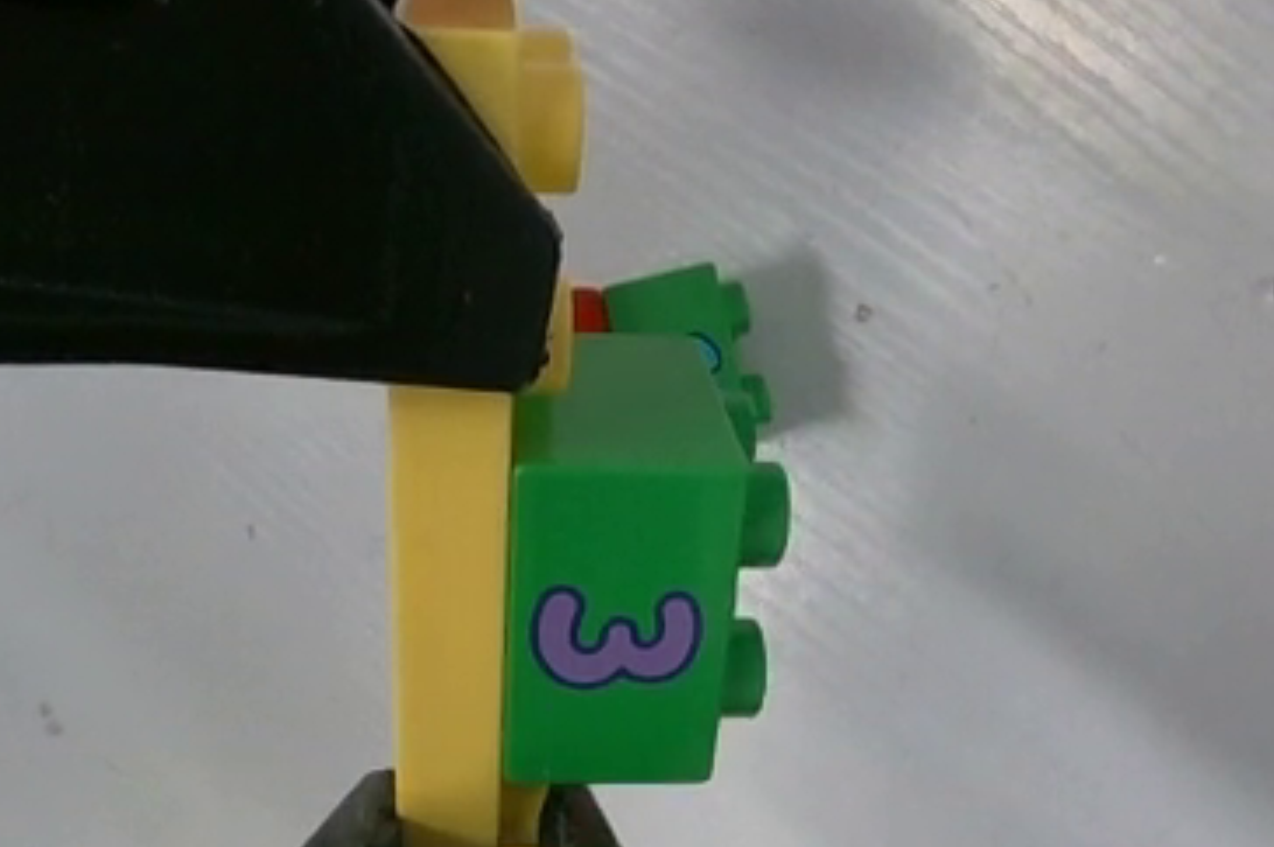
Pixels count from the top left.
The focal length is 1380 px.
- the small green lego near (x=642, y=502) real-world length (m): 0.042
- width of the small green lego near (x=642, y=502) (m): 0.022
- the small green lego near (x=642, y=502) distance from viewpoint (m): 0.112
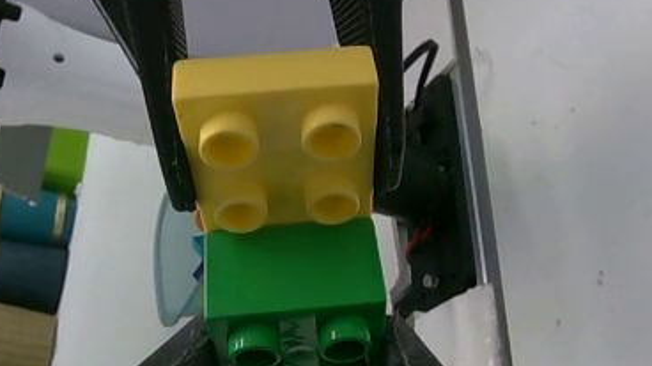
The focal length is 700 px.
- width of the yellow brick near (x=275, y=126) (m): 0.030
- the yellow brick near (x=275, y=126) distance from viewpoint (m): 0.110
